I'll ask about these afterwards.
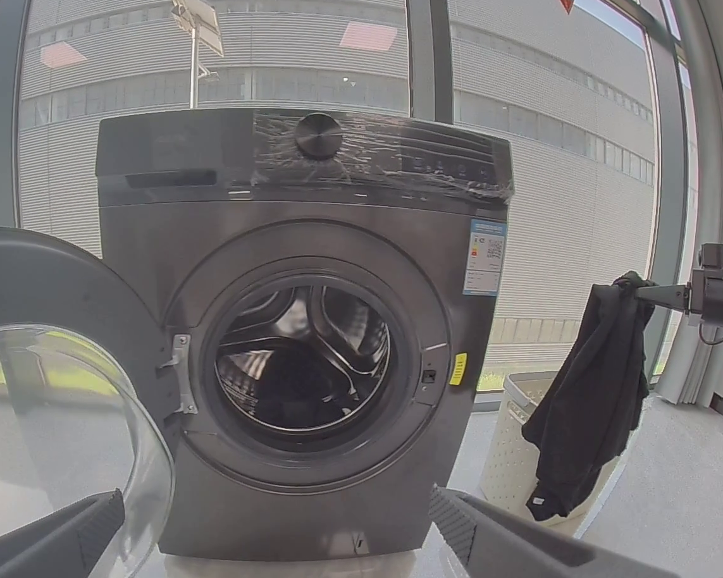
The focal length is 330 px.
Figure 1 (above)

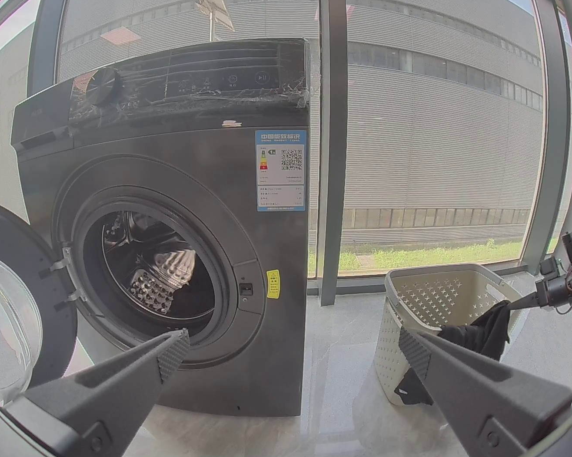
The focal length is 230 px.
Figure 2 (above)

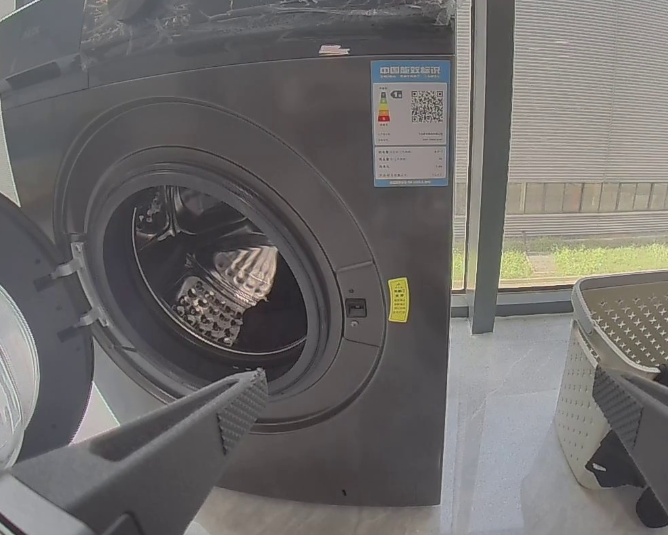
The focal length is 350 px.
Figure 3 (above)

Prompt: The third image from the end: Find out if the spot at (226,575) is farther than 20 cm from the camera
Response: yes

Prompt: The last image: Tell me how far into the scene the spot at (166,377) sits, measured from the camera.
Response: 52.7 cm

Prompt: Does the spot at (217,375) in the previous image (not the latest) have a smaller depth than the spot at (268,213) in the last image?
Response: no

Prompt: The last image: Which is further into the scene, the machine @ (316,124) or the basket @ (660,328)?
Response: the basket

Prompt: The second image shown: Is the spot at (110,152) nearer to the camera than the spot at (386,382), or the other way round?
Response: the spot at (110,152)

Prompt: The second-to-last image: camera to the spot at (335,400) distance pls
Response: 58.2 cm

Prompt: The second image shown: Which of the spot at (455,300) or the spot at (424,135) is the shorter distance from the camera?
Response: the spot at (455,300)

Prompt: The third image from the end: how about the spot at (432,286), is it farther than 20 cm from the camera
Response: yes

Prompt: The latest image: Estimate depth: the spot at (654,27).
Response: 54.9 cm

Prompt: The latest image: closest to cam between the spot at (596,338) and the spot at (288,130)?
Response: the spot at (288,130)

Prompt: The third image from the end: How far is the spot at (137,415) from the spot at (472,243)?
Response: 49.0 cm

